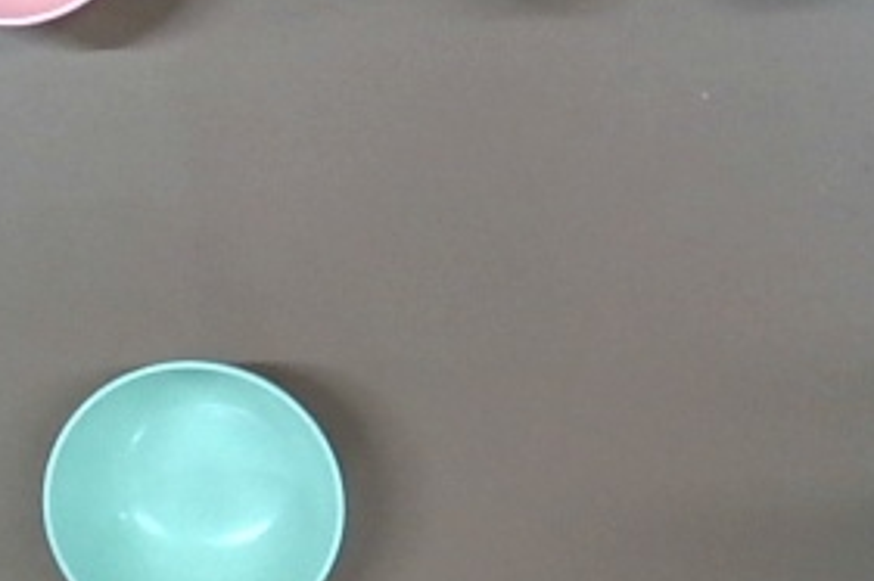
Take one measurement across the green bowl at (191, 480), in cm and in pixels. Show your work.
True size ≈ 13.6 cm
Edges: (45, 504), (343, 504)
Size in pixels = 343 − 45 = 298 px
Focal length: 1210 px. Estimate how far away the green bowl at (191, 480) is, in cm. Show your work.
Distance = focal length × true size ÷ size in pixels = 1210 × 13.6 ÷ 298 = 55.2 cm
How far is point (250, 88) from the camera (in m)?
0.56
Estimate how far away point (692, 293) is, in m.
0.57
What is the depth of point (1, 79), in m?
0.56
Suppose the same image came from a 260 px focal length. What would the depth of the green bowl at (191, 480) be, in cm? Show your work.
Distance = focal length × true size ÷ size in pixels = 260 × 13.6 ÷ 298 = 11.9 cm
